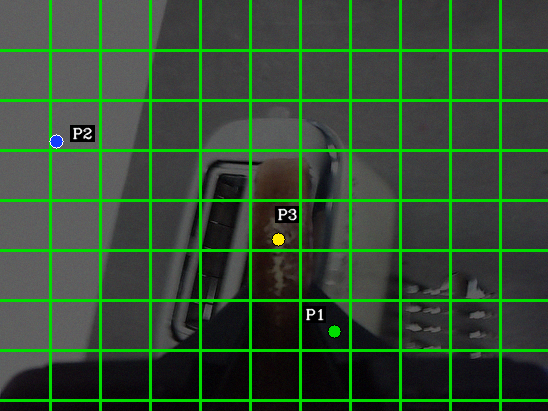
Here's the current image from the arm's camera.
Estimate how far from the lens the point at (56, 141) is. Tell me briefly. Estimated at 63.0 cm.
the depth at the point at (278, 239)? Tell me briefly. Close to 10.1 cm.
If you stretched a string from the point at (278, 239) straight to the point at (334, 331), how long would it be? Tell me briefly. Estimated: 2.7 cm.
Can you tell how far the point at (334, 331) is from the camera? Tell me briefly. 8.9 cm or so.
